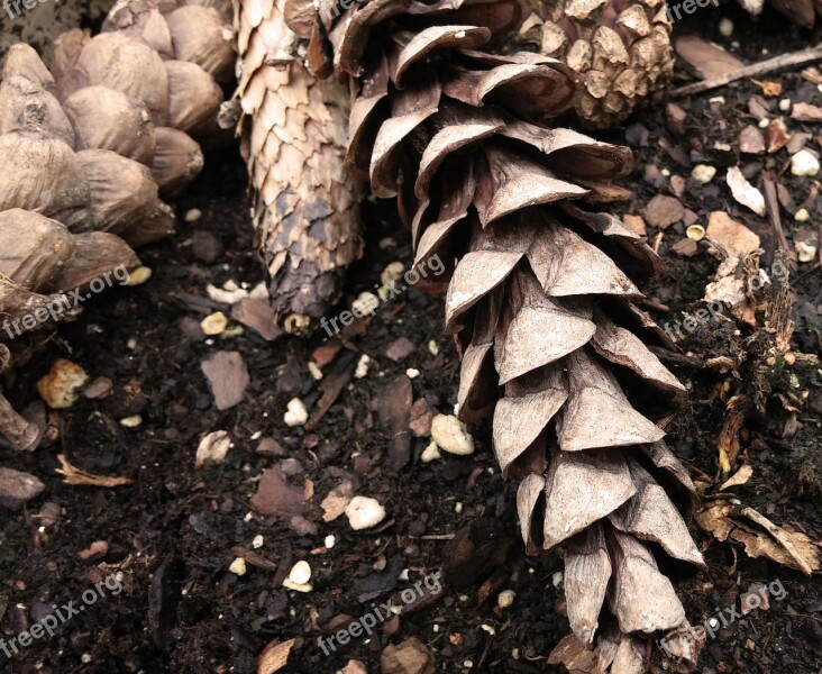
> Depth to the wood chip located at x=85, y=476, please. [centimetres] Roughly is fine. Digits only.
29
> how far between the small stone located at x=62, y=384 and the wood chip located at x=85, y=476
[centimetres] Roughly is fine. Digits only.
2
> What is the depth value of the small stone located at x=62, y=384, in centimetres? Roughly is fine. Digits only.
30
